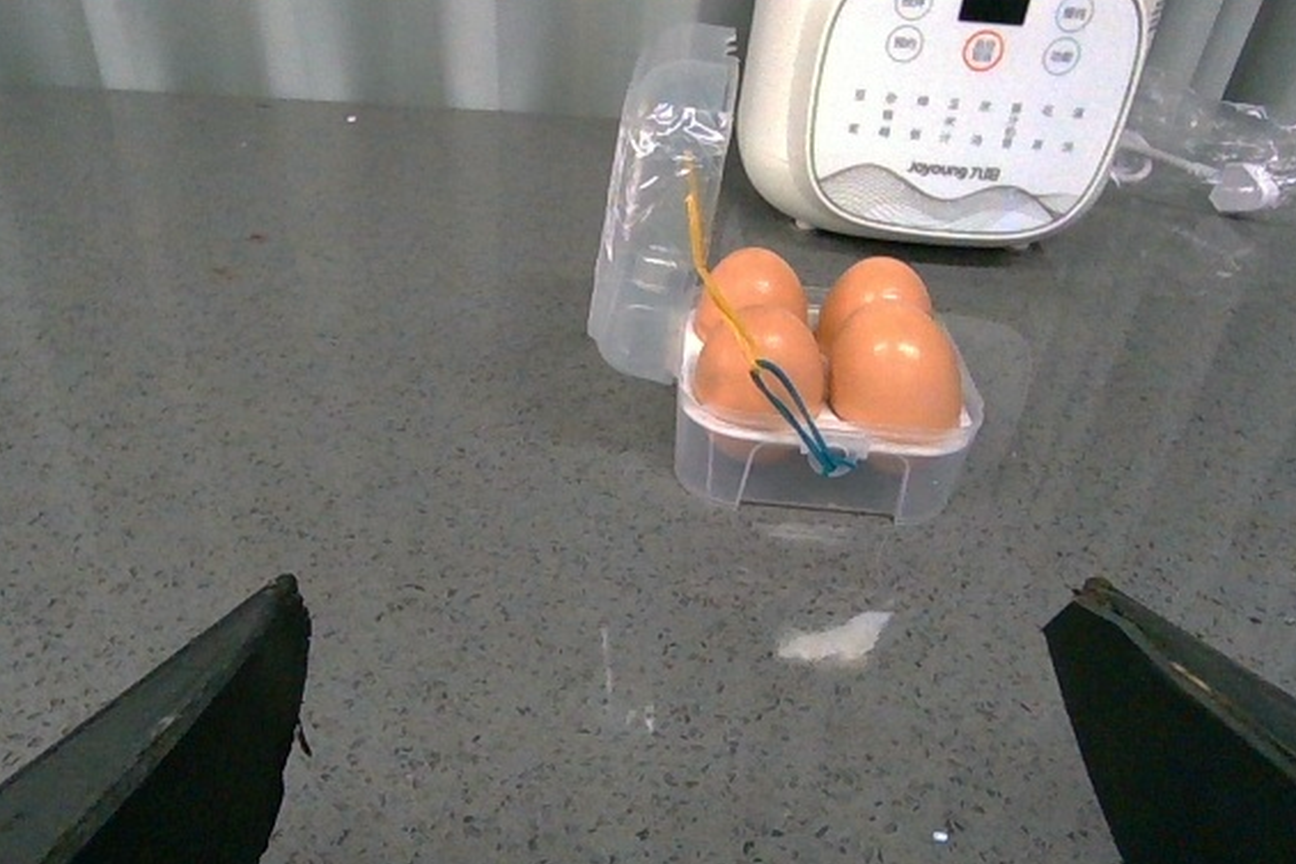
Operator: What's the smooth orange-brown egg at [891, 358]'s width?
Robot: around 0.039 metres
